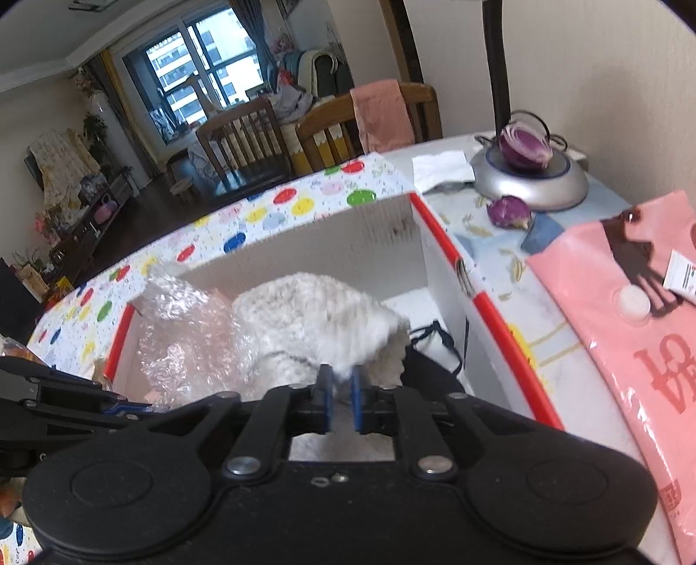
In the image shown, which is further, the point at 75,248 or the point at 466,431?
the point at 75,248

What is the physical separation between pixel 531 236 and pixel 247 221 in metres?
0.405

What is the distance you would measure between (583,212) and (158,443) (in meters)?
0.436

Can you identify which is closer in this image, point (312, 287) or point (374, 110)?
point (312, 287)

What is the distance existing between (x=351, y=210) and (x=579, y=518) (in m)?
0.230

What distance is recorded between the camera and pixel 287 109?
151.3 centimetres

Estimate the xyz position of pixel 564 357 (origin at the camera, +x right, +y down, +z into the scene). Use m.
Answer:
(0.176, 0.049, 0.211)

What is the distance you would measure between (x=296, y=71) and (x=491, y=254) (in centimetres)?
277.8

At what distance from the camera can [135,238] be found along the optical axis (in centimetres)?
261.6

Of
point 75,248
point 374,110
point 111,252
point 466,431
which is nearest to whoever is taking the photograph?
point 466,431

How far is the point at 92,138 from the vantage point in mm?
2854

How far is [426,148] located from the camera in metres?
0.495

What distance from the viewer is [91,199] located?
9.134 feet

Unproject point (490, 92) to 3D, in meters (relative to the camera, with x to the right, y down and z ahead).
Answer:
(0.320, -0.444, 0.553)

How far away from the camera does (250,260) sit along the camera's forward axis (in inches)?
9.88

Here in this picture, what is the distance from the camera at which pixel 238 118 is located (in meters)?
1.449

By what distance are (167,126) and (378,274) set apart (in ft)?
16.028

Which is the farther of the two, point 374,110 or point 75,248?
point 75,248

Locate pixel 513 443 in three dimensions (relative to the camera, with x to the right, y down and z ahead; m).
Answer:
(0.040, 0.035, 0.063)

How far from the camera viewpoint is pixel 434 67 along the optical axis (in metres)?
0.717

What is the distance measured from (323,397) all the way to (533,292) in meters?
0.240

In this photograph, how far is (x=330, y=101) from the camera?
819 mm

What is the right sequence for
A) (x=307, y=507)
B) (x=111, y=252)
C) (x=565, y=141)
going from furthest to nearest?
(x=111, y=252), (x=565, y=141), (x=307, y=507)
